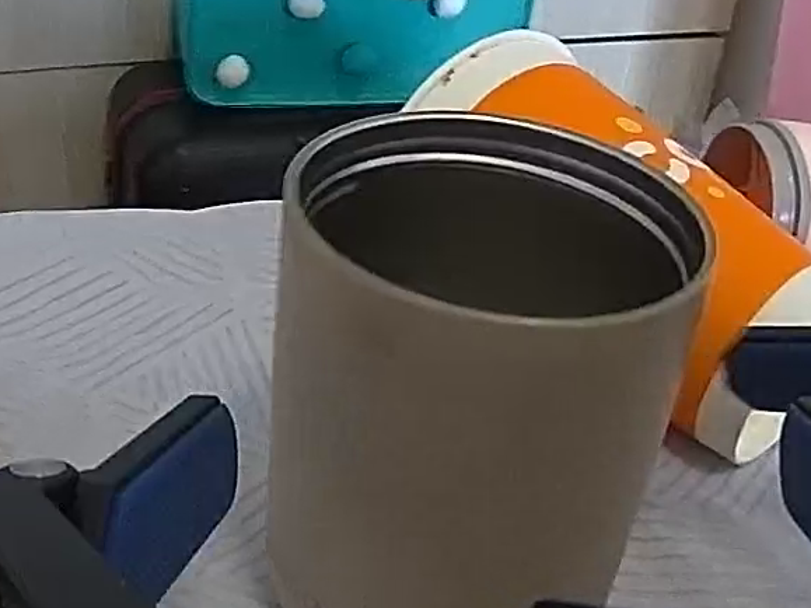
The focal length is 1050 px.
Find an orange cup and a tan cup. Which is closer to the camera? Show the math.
Orange cup: at (768, 273), depth ≈ 26.2 cm
Tan cup: at (402, 552), depth ≈ 16.7 cm
Depths: 16.7 < 26.2
Answer: tan cup
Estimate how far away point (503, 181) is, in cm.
20.6
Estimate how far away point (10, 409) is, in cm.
24.5
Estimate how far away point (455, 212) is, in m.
0.206
